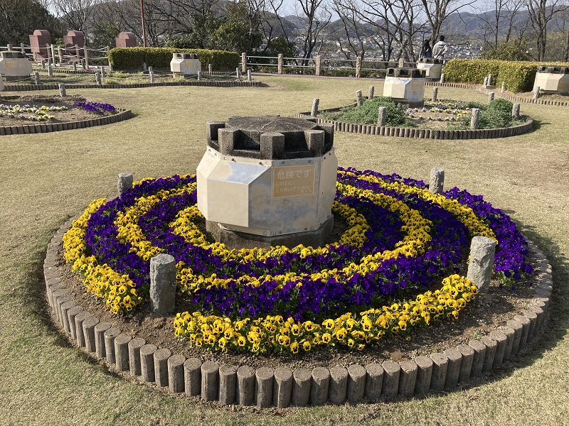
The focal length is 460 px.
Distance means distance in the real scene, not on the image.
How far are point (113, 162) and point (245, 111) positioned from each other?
25.1ft

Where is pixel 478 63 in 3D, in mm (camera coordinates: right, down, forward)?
(11286, -8718, 26969)

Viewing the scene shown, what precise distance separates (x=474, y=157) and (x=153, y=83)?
17967mm

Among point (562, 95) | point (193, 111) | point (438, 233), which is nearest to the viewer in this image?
point (438, 233)

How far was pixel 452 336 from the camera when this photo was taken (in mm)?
4223

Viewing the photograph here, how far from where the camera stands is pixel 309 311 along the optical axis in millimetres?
4383

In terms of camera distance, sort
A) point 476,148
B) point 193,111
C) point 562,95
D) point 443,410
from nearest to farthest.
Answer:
point 443,410, point 476,148, point 193,111, point 562,95

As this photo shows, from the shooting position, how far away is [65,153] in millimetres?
10836

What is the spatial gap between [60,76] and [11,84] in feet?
19.2

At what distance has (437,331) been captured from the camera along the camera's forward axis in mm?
4297

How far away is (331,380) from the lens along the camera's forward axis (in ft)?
12.1

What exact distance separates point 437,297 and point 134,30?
6107 centimetres

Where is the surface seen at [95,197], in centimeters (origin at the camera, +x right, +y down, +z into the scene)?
(-323, -26, 791)

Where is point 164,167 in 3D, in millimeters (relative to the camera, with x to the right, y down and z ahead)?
(-2511, -946, 9703)

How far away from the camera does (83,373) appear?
3.92 meters

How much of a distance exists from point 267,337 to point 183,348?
0.75 m

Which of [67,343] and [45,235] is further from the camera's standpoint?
[45,235]

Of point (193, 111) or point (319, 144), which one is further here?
point (193, 111)

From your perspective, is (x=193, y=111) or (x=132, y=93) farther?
(x=132, y=93)

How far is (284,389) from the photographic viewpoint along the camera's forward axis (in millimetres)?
3621

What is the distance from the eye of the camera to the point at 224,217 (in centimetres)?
534

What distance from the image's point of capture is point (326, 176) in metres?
5.49

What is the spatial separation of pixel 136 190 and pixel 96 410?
410 cm
